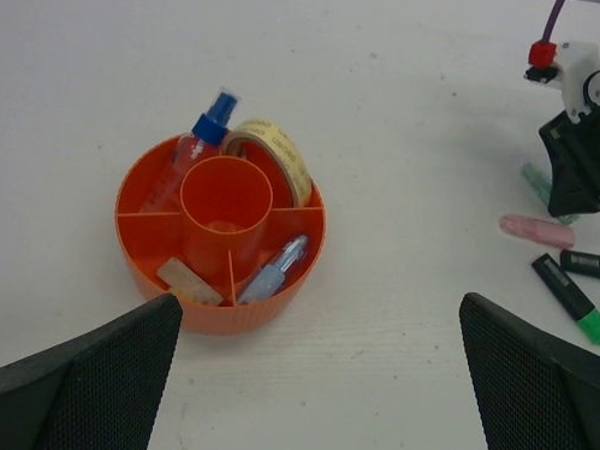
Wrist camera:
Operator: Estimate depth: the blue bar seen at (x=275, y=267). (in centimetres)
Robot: 37.5 cm.
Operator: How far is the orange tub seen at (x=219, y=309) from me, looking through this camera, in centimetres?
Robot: 31.9 cm.
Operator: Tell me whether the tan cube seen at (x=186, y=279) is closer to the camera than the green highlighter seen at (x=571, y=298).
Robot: Yes.
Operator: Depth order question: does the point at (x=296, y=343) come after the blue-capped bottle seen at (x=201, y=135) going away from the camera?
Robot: Yes.
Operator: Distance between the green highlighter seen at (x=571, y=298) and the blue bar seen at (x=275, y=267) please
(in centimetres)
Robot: 31.0 cm.
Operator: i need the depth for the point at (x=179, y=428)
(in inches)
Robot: 14.4 in.
